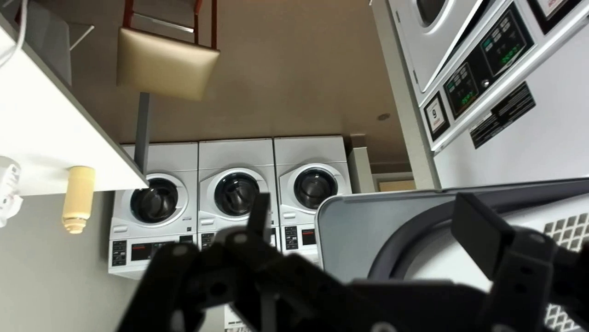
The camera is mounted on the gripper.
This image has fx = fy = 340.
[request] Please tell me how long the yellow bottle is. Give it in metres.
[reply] 0.31 m
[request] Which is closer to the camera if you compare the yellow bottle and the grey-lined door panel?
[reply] The grey-lined door panel
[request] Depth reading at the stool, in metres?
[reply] 1.44 m
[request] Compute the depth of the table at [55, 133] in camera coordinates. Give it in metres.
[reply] 1.27 m
